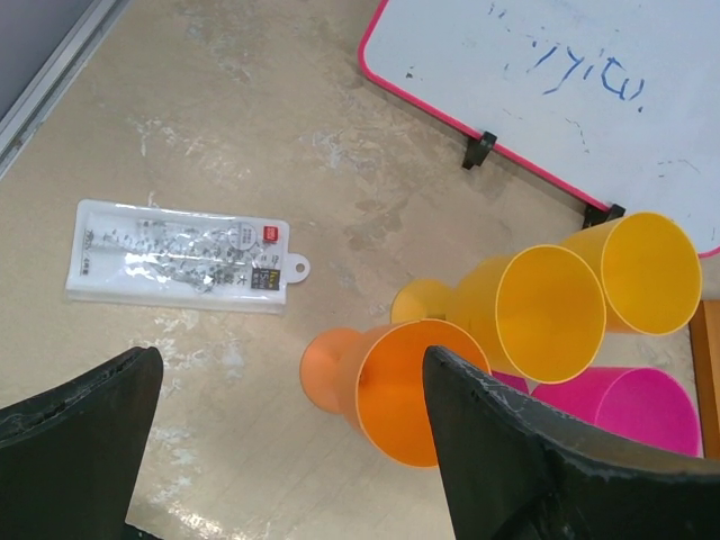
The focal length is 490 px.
<question>Of the plastic packet at (158,258) and the pink cup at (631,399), how many sit further right in the photo than the pink cup: one or none?</question>
<answer>none</answer>
<question>Going from the bottom of the image toward the top, which do you get to later: the plastic packet at (158,258) or the pink cup?</question>
<answer>the plastic packet</answer>
<question>Which way does the plastic packet at (158,258) slide in the picture if it's pulled toward the pink cup, left or right?</question>
<answer>right</answer>
